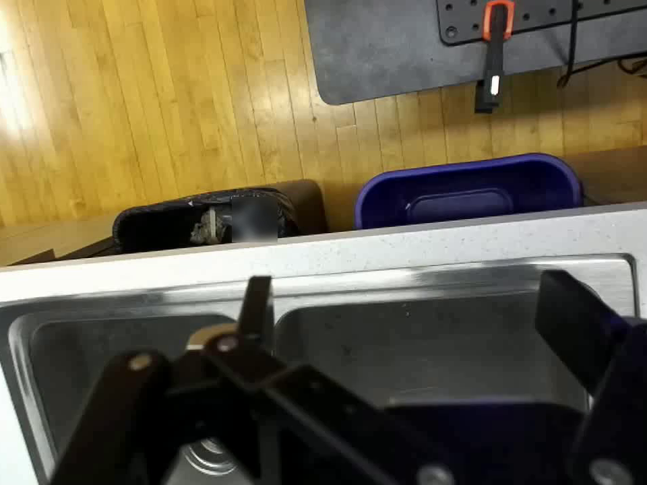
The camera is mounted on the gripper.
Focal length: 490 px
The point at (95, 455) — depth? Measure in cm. 8.0 cm
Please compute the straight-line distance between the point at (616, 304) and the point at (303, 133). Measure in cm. 102.2 cm
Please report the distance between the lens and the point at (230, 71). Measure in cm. 138.7 cm
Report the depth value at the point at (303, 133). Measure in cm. 139.3 cm
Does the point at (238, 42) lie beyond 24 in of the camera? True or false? true
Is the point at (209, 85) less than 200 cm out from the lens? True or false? true
